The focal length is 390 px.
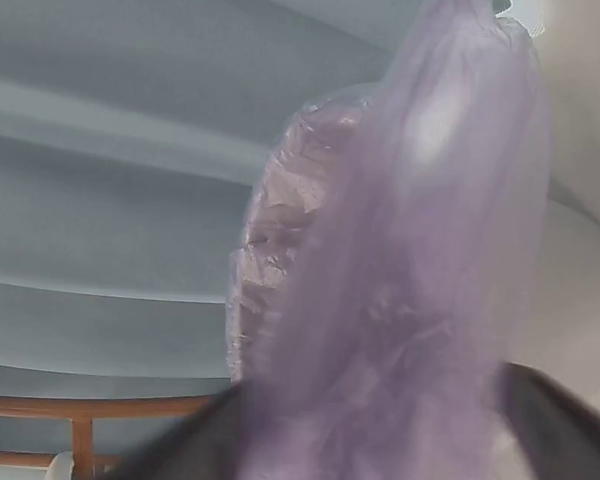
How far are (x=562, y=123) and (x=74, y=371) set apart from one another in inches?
27.67

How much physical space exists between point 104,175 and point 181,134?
0.136 meters

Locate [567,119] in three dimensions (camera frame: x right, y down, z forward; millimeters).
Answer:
(245, -108, 293)

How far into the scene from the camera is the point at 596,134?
0.870ft

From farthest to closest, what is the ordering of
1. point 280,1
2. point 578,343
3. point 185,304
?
1. point 185,304
2. point 280,1
3. point 578,343

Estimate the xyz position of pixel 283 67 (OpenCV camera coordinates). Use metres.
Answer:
(-0.023, -0.177, 0.385)

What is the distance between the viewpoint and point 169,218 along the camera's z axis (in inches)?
19.44

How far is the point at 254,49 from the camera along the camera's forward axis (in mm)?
369

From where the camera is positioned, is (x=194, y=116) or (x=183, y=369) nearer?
(x=194, y=116)

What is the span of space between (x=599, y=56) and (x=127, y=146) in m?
0.475

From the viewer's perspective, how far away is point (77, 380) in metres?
0.553

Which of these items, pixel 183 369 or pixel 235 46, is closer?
pixel 235 46

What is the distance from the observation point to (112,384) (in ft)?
1.888

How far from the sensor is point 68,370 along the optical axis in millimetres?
549

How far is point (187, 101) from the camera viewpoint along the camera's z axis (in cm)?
37.0

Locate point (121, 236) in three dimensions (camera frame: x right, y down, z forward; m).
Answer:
(-0.219, -0.001, 0.475)

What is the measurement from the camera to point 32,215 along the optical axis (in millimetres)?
429

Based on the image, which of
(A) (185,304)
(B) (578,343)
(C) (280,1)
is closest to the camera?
(B) (578,343)

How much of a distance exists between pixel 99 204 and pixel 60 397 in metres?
0.307

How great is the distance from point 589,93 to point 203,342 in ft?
2.053

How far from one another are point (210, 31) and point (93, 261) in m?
0.298

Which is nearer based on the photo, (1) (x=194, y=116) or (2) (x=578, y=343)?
(2) (x=578, y=343)

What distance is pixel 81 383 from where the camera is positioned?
555 millimetres
